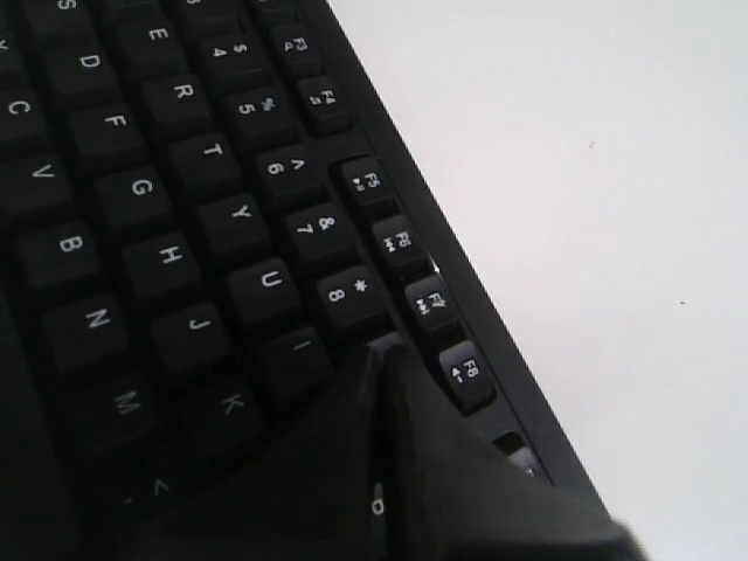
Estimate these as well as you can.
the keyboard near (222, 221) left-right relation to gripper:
Left.
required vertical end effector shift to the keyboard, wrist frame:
0.032 m up.
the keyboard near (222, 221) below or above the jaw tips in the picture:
Above.
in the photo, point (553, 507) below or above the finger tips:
Below.
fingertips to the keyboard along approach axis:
0.035 m.
